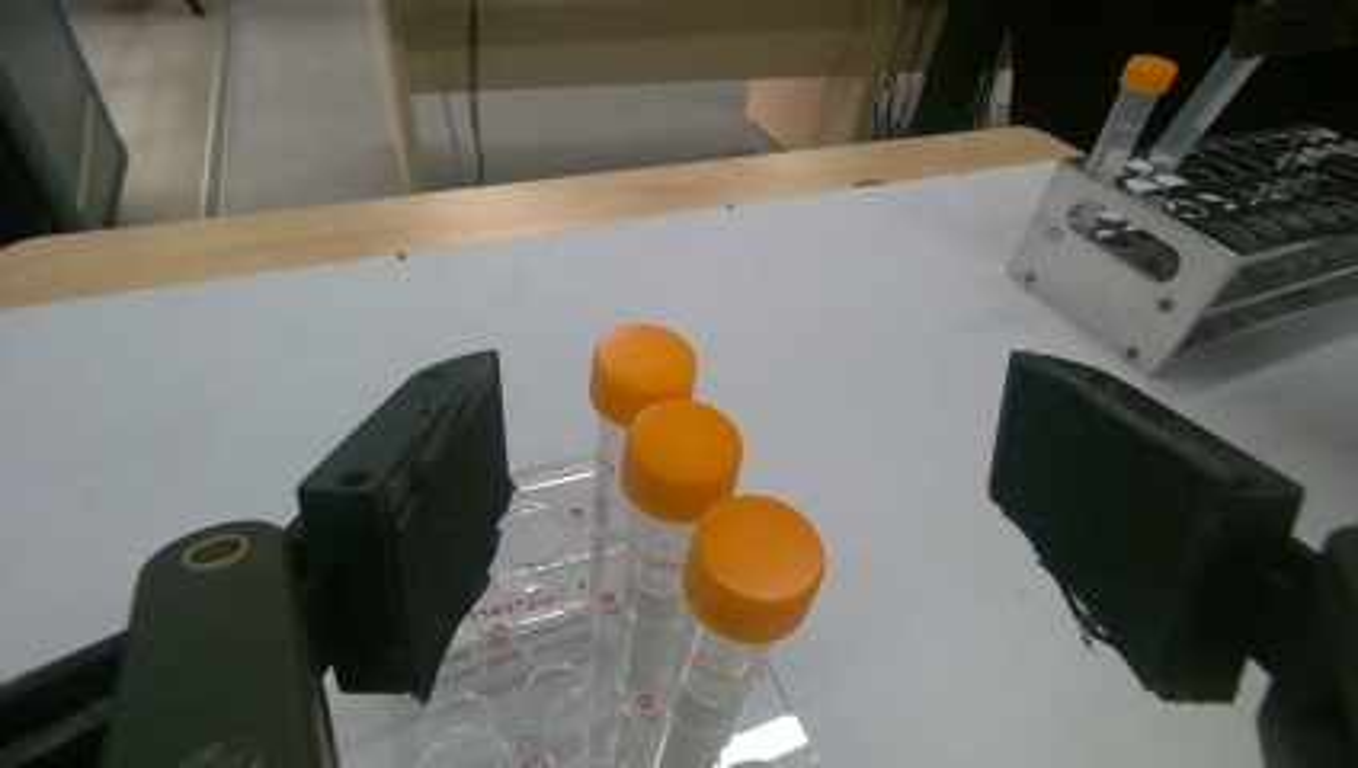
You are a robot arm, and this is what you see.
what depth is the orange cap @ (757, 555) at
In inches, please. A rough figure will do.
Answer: 4 inches
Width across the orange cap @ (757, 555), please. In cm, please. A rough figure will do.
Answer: 2 centimetres
